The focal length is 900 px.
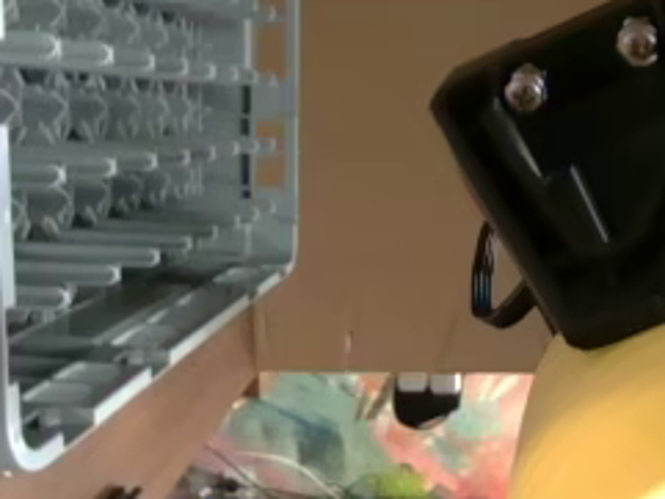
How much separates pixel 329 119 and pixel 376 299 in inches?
8.11

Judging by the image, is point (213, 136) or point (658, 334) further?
point (213, 136)

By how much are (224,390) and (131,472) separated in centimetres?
24.1

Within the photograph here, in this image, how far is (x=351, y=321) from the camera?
103.2 cm

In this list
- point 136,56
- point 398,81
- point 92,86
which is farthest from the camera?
point 398,81

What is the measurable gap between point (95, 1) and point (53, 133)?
0.102 m

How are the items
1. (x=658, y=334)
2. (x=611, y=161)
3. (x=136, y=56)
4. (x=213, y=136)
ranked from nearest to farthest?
(x=658, y=334), (x=611, y=161), (x=136, y=56), (x=213, y=136)

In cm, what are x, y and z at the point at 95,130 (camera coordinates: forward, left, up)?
(59.1, 14.3, 7.3)

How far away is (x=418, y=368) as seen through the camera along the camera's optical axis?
3.365 ft

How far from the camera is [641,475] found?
0.070 meters

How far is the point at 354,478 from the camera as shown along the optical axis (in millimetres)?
2535

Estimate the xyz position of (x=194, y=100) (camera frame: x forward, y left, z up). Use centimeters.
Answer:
(73.2, 10.4, 11.6)

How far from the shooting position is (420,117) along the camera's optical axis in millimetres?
982

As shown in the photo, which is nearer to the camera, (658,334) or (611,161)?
(658,334)

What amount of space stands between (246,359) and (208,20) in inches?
17.06

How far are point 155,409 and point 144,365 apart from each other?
29.7 cm

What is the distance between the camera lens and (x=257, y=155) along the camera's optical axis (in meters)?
0.815

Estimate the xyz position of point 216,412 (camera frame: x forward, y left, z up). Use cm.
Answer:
(92.8, 11.1, -16.2)

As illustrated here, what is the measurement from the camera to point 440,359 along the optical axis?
1.021 metres

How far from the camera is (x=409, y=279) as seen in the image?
1.011 meters

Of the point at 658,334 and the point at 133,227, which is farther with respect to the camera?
the point at 133,227

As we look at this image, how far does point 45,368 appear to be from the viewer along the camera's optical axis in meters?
0.462

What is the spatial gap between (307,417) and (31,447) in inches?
87.13
